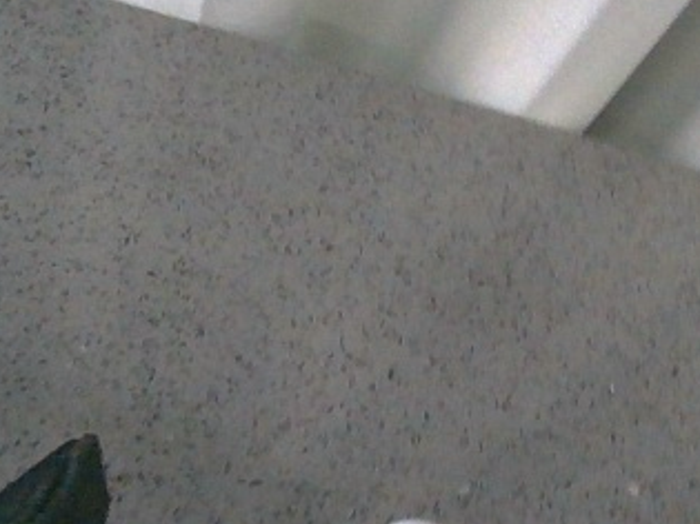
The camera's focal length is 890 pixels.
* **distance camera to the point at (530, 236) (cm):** 36.8
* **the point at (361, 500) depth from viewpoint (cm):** 26.7
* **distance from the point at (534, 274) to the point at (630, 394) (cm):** 6.0
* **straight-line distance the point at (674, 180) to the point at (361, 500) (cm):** 25.3
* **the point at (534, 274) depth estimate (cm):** 35.5
